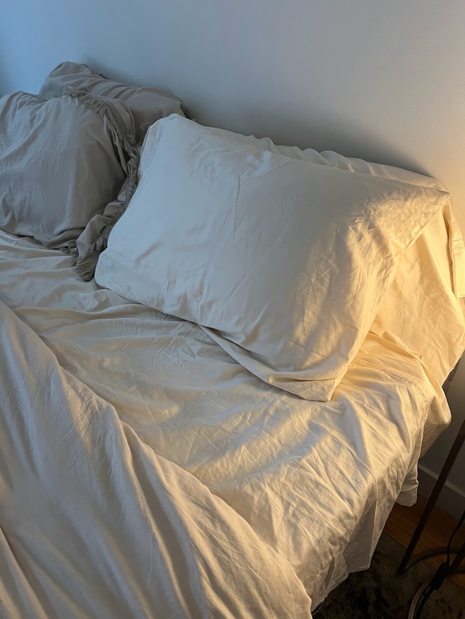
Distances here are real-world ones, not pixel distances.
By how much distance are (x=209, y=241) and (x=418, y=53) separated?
598 millimetres

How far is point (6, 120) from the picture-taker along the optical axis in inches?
59.0

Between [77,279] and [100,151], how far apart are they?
1.27 feet

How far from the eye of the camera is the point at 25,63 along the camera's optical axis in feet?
6.99

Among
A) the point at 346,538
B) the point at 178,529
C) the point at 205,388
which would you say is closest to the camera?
the point at 178,529

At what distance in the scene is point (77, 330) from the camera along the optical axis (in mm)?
1032

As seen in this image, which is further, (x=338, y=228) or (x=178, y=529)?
(x=338, y=228)

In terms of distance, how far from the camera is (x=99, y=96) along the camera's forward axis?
1.43m

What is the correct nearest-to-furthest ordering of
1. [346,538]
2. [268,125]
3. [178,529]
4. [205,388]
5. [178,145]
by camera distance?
[178,529], [346,538], [205,388], [178,145], [268,125]

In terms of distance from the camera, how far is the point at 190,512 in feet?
2.13

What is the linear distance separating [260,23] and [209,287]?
30.1 inches

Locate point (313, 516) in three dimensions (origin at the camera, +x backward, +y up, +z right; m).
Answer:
(-0.71, -0.31, 0.12)

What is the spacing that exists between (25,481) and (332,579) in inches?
20.1

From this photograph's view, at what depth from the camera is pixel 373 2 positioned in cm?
105

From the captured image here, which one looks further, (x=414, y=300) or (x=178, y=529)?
(x=414, y=300)

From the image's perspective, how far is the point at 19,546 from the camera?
0.60 metres

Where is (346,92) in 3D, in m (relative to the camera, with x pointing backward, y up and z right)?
(-1.17, 0.53, 0.28)

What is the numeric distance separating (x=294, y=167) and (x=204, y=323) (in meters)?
0.38

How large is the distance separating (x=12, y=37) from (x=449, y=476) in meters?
2.40

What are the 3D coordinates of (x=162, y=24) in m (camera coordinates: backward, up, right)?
(-1.52, 0.90, -0.22)

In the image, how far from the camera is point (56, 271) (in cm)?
123

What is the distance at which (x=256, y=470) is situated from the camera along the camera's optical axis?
76 centimetres
